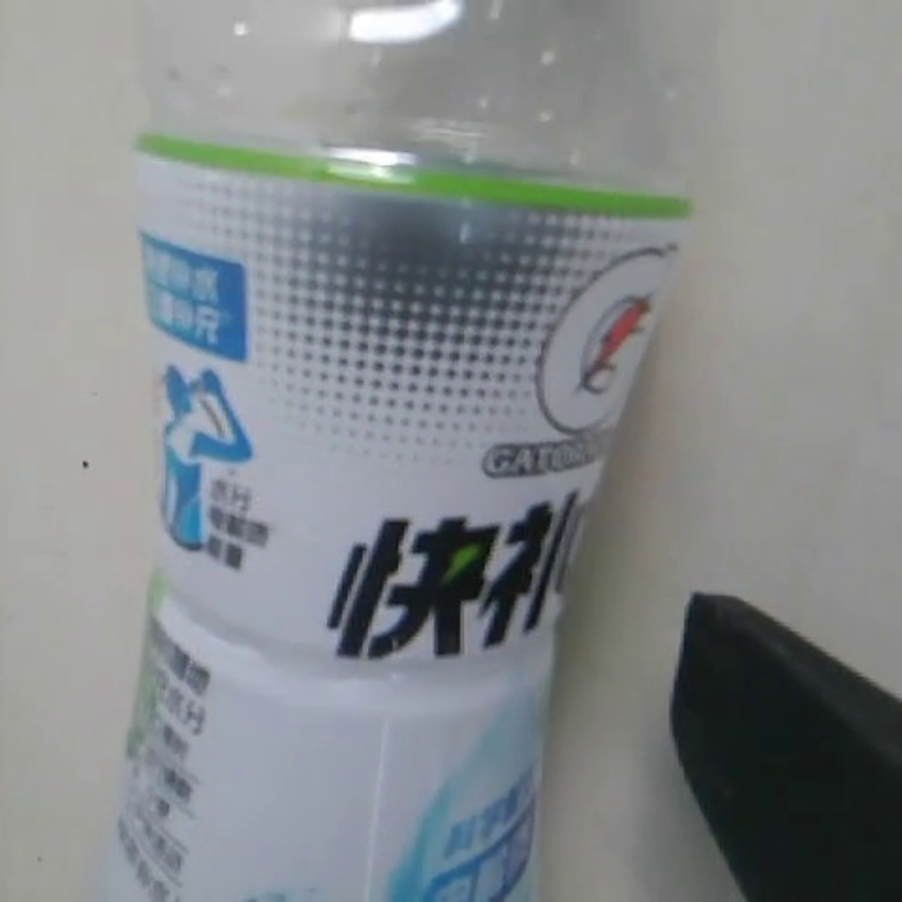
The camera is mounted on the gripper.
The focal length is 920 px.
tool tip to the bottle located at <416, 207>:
6.0 centimetres.
